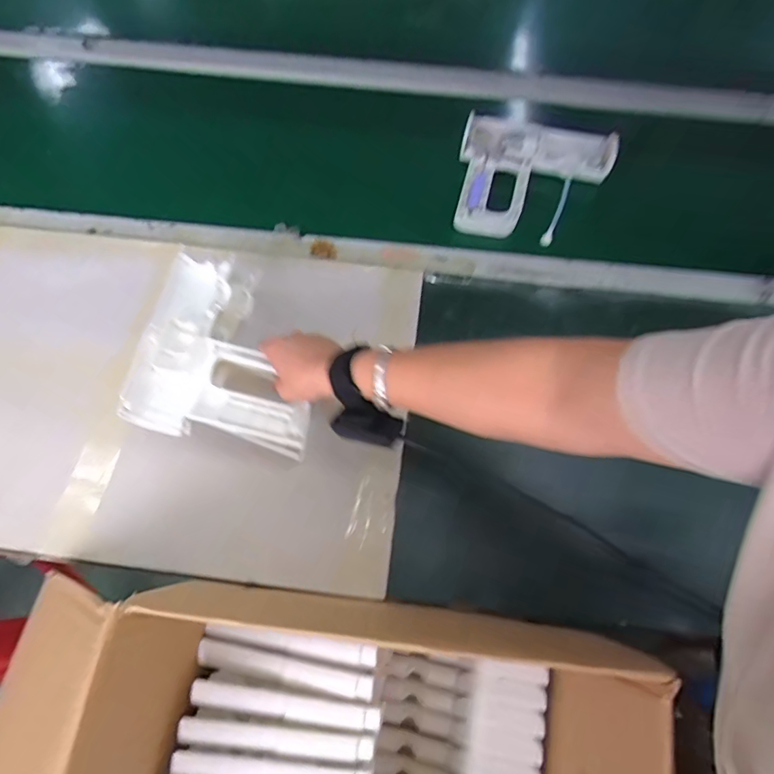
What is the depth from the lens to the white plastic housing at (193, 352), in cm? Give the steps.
Opposite edges: (122, 386), (309, 421)
Real span across the line of sight ≈ 20.6 cm
Apparent span = √((309 - 122)² + (421 - 386)²) = 190 px
Focal length ≈ 490 px
Distance = focal length · real span / apparent span = 490 · 20.6 / 190 = 53.1 cm
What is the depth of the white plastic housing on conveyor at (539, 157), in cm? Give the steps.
Opposite edges: (459, 151), (610, 173)
Real span across the line of sight ≈ 21.7 cm
Apparent span = √((610 - 459)² + (173 - 151)²) = 153 px
Distance = focal length · real span / apparent span = 490 · 21.7 / 153 = 69.5 cm
